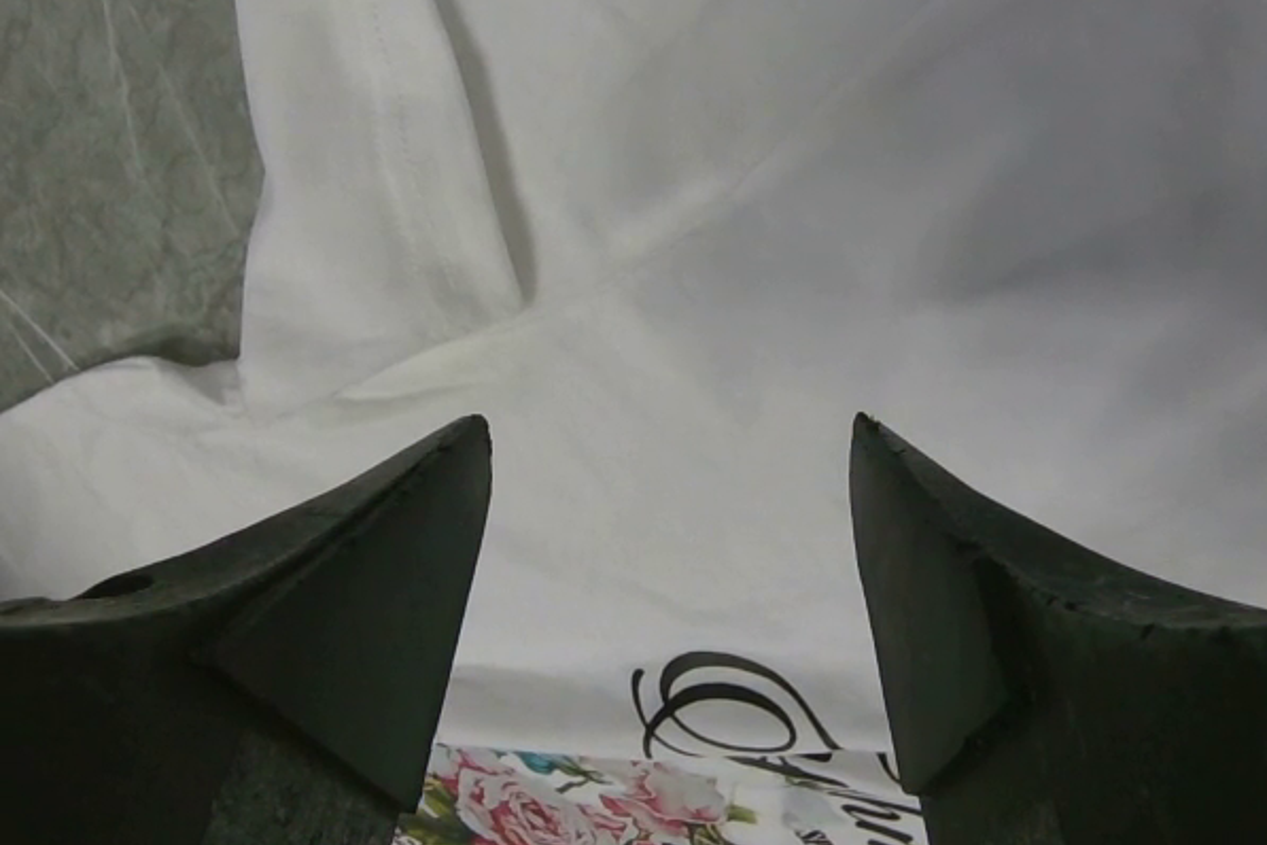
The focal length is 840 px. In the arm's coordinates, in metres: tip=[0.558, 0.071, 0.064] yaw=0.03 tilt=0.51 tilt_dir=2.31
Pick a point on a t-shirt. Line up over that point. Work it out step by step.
T-shirt: at (686, 147)
Going straight down, the gripper lands at: (740, 329)
Gap right in the image ≈ -0.012 m
Gap up in the image ≈ 0.040 m
Image right, in the arm's axes = (cos(yaw), sin(yaw)) = (cos(0.03), sin(0.03)) = (1.000, 0.030)
Image up, in the arm's axes = (-sin(yaw), cos(yaw)) = (-0.030, 1.000)
Move = gap right * image right + gap up * image up = -0.012 * (1.000, 0.030) + 0.040 * (-0.030, 1.000) = (-0.013, 0.040) m
Target = tip + move = (0.558, 0.071) + (-0.013, 0.040) = (0.545, 0.111) m
Distance to move = sqrt((-0.013)^2 + 0.040^2) = 0.042 m
Lined up already (within 0.02 m)? 0.042 >= 0.02, so no
